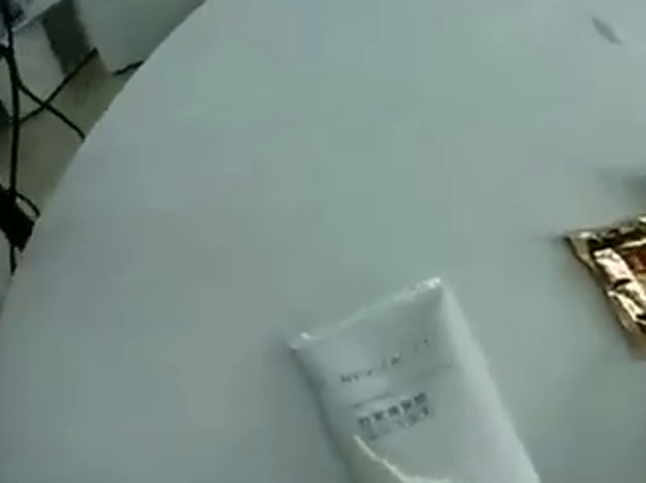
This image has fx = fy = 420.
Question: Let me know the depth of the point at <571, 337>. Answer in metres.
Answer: 0.132 metres.

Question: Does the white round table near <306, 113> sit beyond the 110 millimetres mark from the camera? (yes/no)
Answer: Yes.

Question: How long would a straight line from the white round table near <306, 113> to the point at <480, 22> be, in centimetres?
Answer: 18.1 centimetres.

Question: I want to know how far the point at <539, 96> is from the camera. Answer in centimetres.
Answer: 22.8 centimetres.

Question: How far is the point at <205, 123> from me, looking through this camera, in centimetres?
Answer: 27.4 centimetres.

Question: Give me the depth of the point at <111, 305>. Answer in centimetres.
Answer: 19.6 centimetres.

